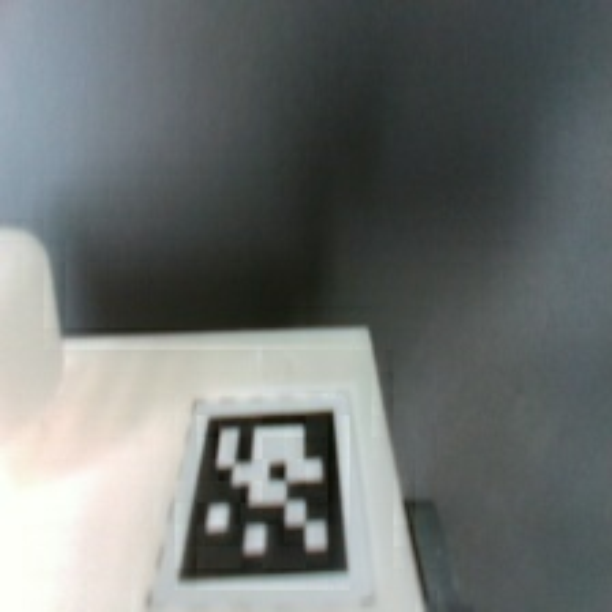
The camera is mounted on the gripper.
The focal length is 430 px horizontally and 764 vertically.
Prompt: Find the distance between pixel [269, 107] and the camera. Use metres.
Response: 0.106 metres

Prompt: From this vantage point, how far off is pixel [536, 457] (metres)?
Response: 0.122 metres

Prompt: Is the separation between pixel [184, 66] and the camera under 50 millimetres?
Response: no

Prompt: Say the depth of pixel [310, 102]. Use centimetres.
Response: 10.5 centimetres

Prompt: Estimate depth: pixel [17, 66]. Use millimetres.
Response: 106 millimetres

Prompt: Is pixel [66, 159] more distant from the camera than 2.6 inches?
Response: yes

